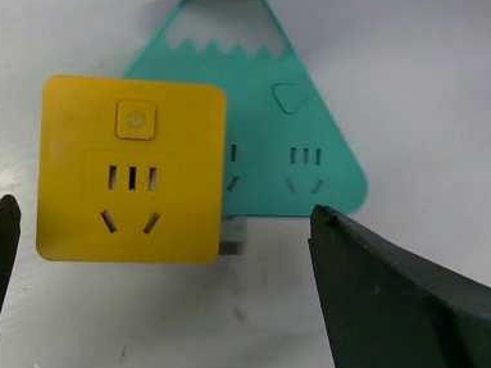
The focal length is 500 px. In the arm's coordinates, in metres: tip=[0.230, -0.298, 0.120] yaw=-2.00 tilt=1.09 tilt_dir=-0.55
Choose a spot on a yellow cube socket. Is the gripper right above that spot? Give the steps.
Yellow cube socket: at (130, 180)
Where the gripper would land: (157, 216)
Gap right in the image ≈ -0.009 m
Gap up in the image ≈ 0.011 m
Image right, in the arm's axes = (cos(yaw), sin(yaw)) = (cos(-2.00), sin(-2.00)) = (-0.416, -0.909)
Image up, in the arm's axes = (-sin(yaw), cos(yaw)) = (0.909, -0.416)
Move = gap right × image right + gap up × image up = -0.009 × (-0.416, -0.909) + 0.011 × (0.909, -0.416) = (0.014, 0.004) m
Goal = tip + move = (0.230, -0.298) + (0.014, 0.004) = (0.244, -0.294) m
Distance to move = √(0.014² + 0.004²) = 0.015 m
Lined up (within 0.02 m)? 0.015 < 0.02, so yes
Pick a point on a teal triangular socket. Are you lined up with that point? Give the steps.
Teal triangular socket: at (292, 163)
Where the gripper would land: (157, 216)
Gap right in the image ≈ 0.079 m
Gap up in the image ≈ 0.033 m
Image right, in the arm's axes = (cos(yaw), sin(yaw)) = (cos(-2.00), sin(-2.00)) = (-0.416, -0.909)
Image up, in the arm's axes = (-sin(yaw), cos(yaw)) = (0.909, -0.416)
Move = gap right × image right + gap up × image up = 0.079 × (-0.416, -0.909) + 0.033 × (0.909, -0.416) = (-0.003, -0.086) m
Goal = tip + move = (0.230, -0.298) + (-0.003, -0.086) = (0.227, -0.384) m
Distance to move = √((-0.003)² + (-0.086)²) = 0.086 m
Lined up (within 0.02 m)? 0.086 ≥ 0.02, so no
